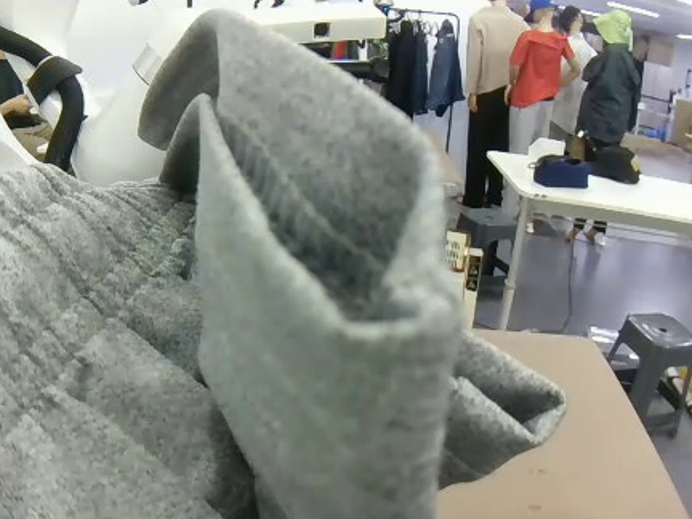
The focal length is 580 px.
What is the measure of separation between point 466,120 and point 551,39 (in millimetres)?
1048

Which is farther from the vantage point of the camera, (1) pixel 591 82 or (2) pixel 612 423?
(1) pixel 591 82

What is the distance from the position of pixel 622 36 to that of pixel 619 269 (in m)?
1.590

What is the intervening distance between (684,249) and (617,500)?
432.7 centimetres

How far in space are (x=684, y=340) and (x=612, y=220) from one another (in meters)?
0.595

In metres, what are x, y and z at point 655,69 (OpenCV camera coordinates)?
(3.509, -2.164, 5.663)

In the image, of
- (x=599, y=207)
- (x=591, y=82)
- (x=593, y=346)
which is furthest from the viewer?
(x=591, y=82)

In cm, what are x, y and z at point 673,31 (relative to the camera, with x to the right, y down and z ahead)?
(370.6, -259.1, 545.0)

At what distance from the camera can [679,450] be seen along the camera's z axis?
192.4 cm

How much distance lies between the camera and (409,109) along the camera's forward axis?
4074 millimetres

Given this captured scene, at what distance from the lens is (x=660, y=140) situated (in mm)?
5851

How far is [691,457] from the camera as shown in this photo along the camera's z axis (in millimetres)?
1888

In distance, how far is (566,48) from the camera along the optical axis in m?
3.690

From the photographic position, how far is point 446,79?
4.061 metres

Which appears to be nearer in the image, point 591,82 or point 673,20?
point 591,82

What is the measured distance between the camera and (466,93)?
4.236 meters

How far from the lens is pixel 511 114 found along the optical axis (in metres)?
3.785

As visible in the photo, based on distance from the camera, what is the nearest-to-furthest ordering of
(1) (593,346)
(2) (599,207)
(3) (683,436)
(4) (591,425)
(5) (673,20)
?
(4) (591,425) → (1) (593,346) → (2) (599,207) → (3) (683,436) → (5) (673,20)

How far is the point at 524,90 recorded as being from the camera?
3638mm

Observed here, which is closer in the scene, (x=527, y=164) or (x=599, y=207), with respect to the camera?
(x=599, y=207)

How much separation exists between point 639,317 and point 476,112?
8.457 ft

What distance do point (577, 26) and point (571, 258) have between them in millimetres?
1805

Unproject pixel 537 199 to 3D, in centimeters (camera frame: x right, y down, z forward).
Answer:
(58.9, -18.9, 171.5)
